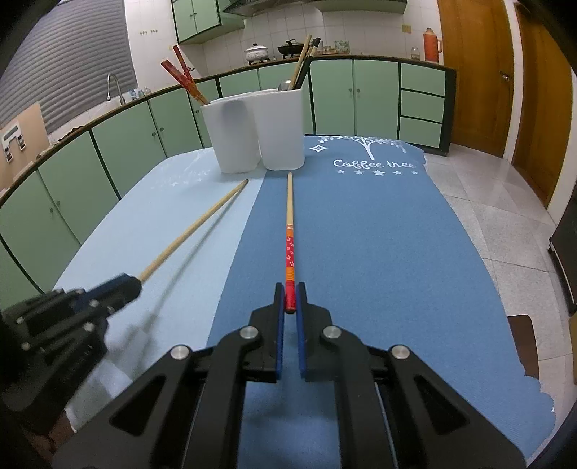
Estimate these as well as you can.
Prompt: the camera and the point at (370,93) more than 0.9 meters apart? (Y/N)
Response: Y.

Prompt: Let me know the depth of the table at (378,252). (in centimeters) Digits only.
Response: 18.8

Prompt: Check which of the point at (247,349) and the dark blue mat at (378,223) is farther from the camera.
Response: dark blue mat at (378,223)

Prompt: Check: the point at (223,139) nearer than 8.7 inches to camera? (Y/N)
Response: N.

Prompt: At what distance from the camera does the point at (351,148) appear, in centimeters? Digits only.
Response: 36.9

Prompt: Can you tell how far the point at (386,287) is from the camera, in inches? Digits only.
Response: 6.3

